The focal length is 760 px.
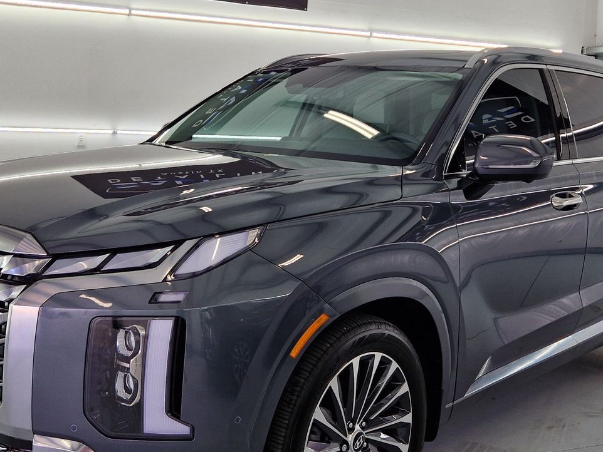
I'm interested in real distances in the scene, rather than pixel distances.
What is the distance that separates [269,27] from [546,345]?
448 cm

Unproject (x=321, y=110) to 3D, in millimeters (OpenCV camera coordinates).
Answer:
(74, -422, 2733)

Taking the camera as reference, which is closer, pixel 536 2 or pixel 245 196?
pixel 245 196

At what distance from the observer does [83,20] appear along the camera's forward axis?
5.89 metres

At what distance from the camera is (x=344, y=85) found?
2.84 m

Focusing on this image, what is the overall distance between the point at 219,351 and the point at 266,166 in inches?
27.9

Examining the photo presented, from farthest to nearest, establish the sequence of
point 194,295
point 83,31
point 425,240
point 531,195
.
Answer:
point 83,31 → point 531,195 → point 425,240 → point 194,295

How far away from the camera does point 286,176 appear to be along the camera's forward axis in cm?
213

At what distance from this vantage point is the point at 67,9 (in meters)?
5.81

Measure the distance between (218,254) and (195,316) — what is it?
0.15m

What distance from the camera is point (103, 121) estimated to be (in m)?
6.12

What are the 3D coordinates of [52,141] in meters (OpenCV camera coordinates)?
(-1.94, -0.67, 5.92)

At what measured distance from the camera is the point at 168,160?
7.83 ft

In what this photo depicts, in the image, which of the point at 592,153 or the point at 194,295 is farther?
the point at 592,153

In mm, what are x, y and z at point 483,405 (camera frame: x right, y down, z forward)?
(800, 780, 3435)

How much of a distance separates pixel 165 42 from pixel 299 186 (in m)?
4.55

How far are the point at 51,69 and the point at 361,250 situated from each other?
4.55 m

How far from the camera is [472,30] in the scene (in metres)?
7.61

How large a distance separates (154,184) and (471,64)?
1269 mm

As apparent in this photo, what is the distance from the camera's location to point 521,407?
11.3 feet

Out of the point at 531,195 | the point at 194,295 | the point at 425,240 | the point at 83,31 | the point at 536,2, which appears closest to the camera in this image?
the point at 194,295

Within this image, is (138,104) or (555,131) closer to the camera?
(555,131)

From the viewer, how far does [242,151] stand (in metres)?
2.56
